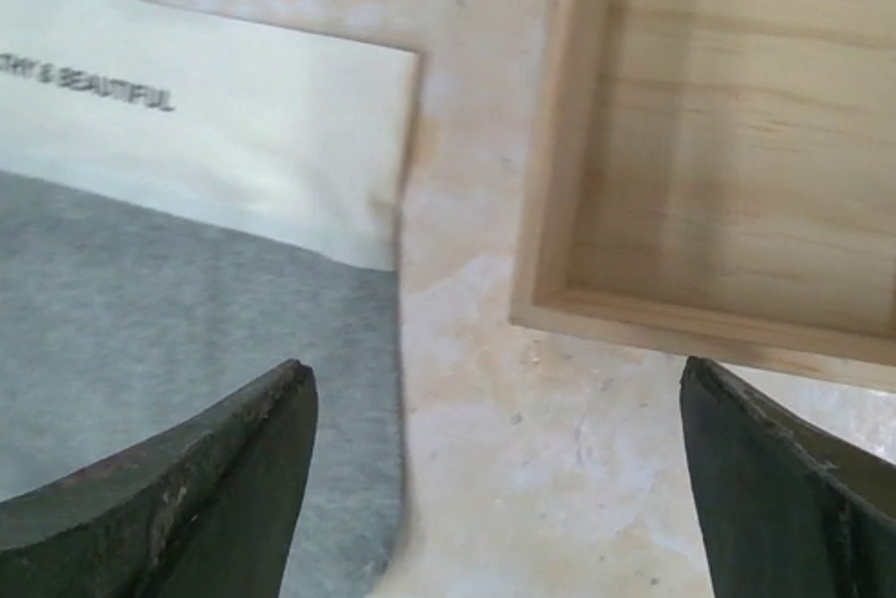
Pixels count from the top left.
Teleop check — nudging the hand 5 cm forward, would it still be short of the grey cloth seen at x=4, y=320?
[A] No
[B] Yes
B

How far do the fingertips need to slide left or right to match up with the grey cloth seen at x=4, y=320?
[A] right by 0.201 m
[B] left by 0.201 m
B

